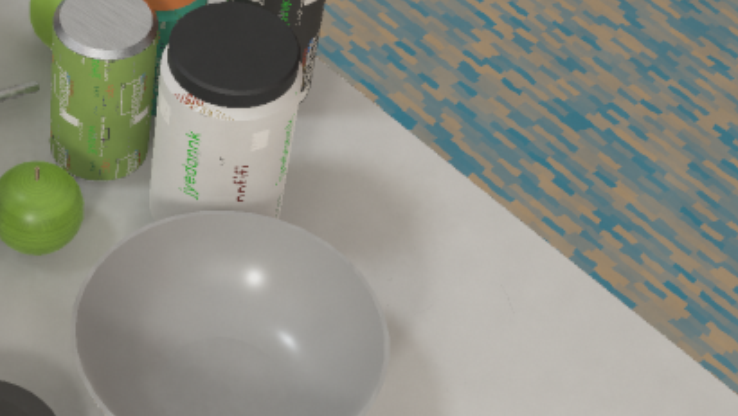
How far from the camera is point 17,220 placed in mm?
1129

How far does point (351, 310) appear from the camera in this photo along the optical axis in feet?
3.682

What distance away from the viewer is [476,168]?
2.112m

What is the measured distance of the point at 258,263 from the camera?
114.7 centimetres

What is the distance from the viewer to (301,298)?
3.752 ft

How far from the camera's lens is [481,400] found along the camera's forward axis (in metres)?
1.146

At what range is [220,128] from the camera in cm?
109.4

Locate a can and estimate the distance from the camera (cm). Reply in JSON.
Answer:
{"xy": [101, 81], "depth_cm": 114.0}

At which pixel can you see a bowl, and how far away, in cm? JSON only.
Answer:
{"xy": [229, 343], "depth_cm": 114.0}

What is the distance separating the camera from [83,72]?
3.727 ft

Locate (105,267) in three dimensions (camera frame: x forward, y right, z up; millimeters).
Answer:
(1098, -158, -36)

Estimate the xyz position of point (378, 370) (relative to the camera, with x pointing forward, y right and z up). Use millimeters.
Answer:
(1079, 6, -95)

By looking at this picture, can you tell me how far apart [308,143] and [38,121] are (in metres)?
0.185
